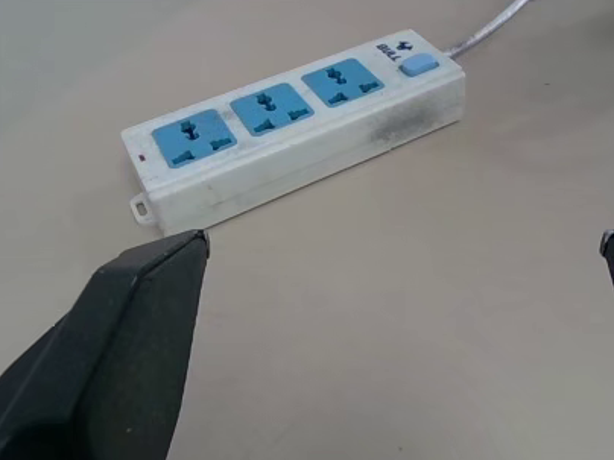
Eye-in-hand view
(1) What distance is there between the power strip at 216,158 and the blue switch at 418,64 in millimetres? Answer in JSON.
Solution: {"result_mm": 118}
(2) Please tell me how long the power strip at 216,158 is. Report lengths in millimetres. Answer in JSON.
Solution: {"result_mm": 171}
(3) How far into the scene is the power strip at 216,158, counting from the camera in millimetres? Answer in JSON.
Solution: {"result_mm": 278}
